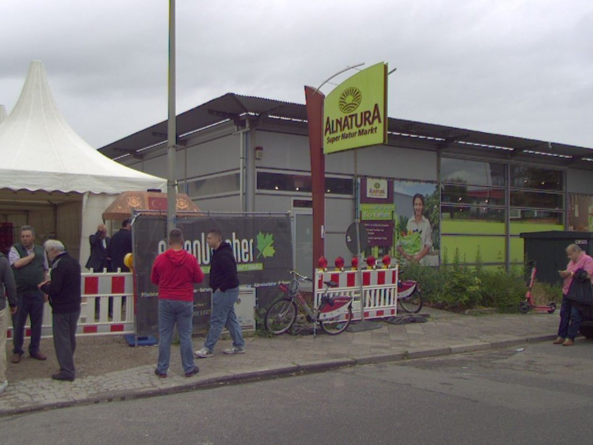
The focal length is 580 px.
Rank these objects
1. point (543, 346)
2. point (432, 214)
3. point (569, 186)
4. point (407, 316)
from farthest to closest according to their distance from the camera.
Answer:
point (569, 186) → point (432, 214) → point (407, 316) → point (543, 346)

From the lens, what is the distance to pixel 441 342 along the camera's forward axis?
31.8 ft

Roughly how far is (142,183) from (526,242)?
13.7 m

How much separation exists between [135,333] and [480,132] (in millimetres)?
15248

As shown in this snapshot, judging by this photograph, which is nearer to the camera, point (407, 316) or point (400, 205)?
point (407, 316)

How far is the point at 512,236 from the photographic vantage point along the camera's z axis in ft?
76.6

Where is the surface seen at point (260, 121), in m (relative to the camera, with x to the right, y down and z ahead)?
(-1.03, -2.70, 16.36)

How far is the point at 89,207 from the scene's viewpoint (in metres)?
11.8

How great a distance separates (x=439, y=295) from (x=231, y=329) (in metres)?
7.85

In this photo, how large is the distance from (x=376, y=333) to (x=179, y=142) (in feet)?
36.8

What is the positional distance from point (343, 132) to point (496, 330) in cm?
536

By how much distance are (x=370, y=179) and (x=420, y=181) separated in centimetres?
225

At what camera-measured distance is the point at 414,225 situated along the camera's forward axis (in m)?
20.0

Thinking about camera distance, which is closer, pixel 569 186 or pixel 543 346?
pixel 543 346

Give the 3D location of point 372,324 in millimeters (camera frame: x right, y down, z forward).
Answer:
(1406, 1842, 11185)

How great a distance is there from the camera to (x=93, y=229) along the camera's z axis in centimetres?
990

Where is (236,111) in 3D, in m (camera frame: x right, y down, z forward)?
(-1.66, -2.89, 15.83)

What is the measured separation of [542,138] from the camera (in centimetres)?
2177

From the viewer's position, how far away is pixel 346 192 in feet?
59.7

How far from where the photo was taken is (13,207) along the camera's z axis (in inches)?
979

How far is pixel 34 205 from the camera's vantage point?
20659mm

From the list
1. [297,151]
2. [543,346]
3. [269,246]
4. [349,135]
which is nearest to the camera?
[543,346]

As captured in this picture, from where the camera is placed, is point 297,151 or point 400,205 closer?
point 297,151
